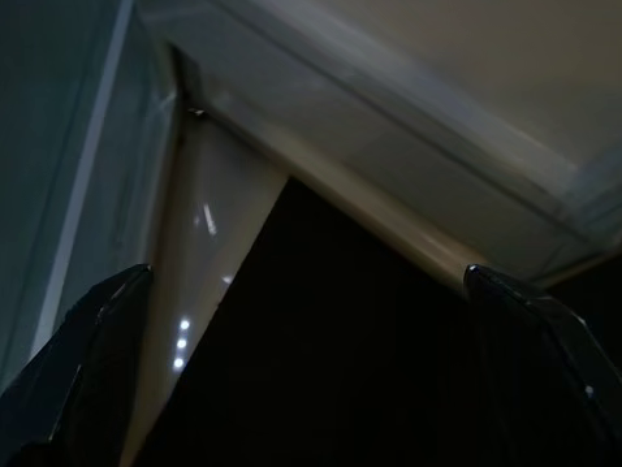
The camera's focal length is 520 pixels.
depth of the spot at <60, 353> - 0.07 m
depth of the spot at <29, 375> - 0.07 m
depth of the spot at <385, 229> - 0.69 m
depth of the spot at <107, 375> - 0.08 m
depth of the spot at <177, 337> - 0.69 m
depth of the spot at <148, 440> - 0.65 m
